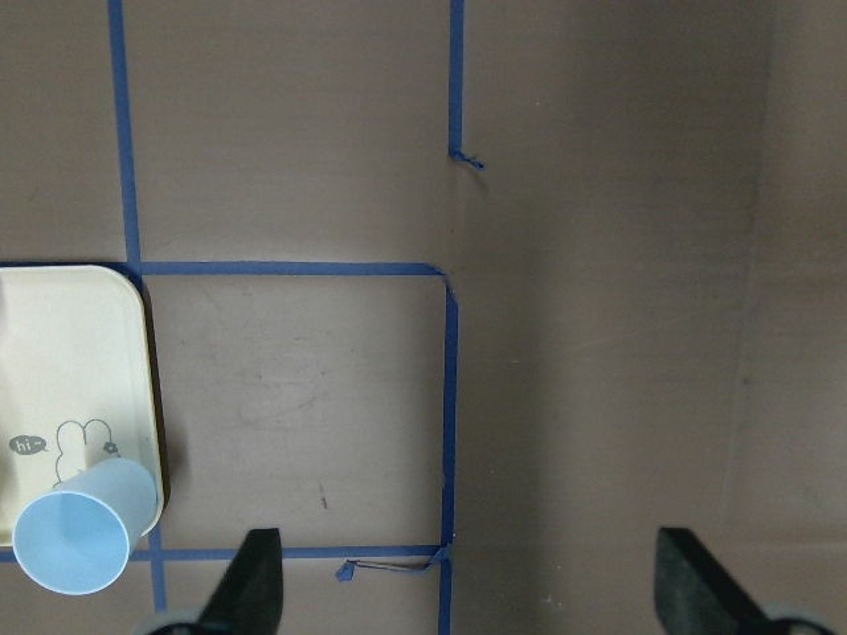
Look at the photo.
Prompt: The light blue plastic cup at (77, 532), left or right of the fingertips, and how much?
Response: left: 0.279 metres

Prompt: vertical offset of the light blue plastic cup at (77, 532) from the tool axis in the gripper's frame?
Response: down: 0.137 metres

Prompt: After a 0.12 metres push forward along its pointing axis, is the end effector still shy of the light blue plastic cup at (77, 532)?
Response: yes

